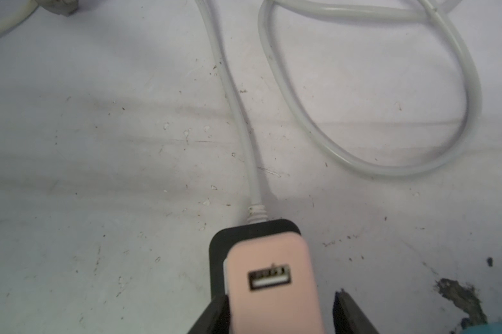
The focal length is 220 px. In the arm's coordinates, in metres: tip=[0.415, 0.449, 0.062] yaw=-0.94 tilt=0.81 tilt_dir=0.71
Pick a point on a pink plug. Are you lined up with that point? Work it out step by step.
Pink plug: pixel (274, 311)
Going straight down, the gripper lands at: (275, 304)
Offset right in the picture ~ 0.003 m
Offset up in the picture ~ 0.004 m
Picture right, in the arm's axes = (cos(yaw), sin(yaw)) = (cos(-0.94), sin(-0.94)) = (0.590, -0.808)
Picture up, in the arm's axes = (-sin(yaw), cos(yaw)) = (0.808, 0.590)
Move = offset right * picture right + offset up * picture up = 0.003 * (0.590, -0.808) + 0.004 * (0.808, 0.590) = (0.005, 0.000) m
Target = tip + move = (0.415, 0.449) + (0.005, 0.000) = (0.420, 0.449) m
Length of the move = sqrt(0.005**2 + 0.000**2) = 0.005 m
Lined up (within 0.02 m)? 0.005 < 0.02, so yes
